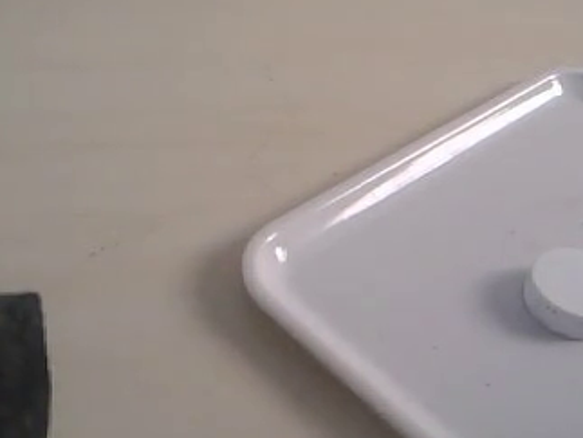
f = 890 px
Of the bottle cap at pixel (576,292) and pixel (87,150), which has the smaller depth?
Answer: the bottle cap at pixel (576,292)
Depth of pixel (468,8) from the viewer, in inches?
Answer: approximately 22.2 inches
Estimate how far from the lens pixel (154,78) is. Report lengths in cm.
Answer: approximately 48.5 centimetres
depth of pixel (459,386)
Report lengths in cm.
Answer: approximately 33.5 centimetres
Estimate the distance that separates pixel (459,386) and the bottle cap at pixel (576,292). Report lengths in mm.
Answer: approximately 64 millimetres
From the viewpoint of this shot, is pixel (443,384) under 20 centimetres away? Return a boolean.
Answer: false
